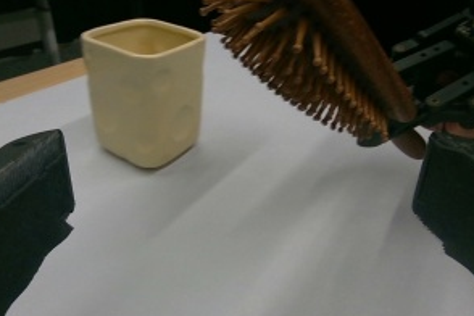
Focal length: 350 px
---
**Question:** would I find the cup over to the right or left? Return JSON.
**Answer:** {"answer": "left"}

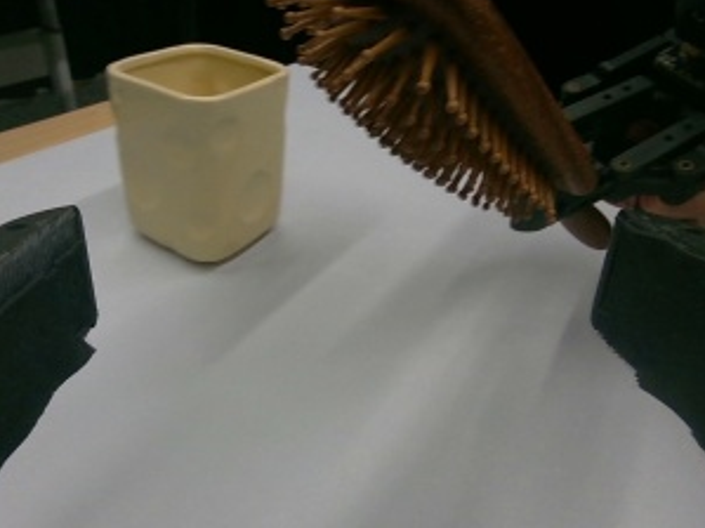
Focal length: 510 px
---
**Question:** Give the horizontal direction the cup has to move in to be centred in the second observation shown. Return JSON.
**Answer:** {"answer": "right"}

